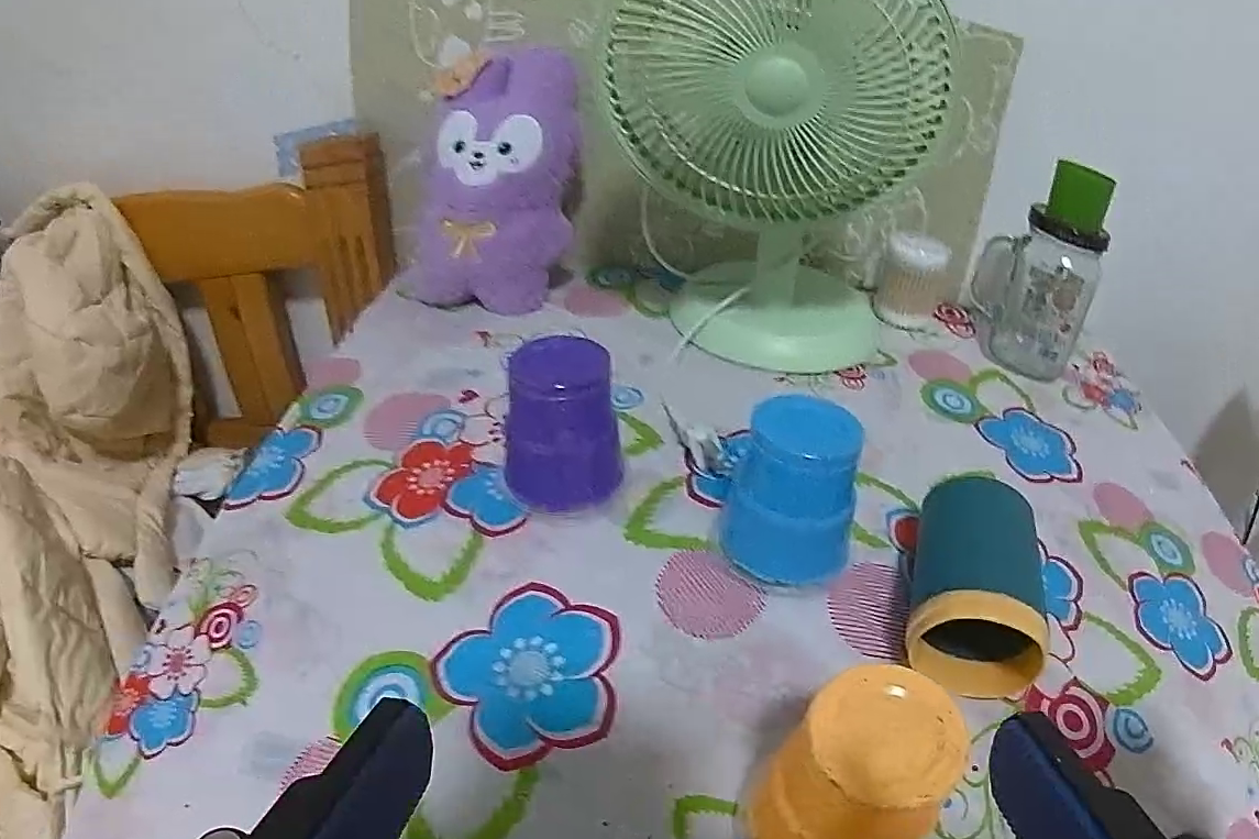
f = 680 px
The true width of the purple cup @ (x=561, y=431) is 58mm.
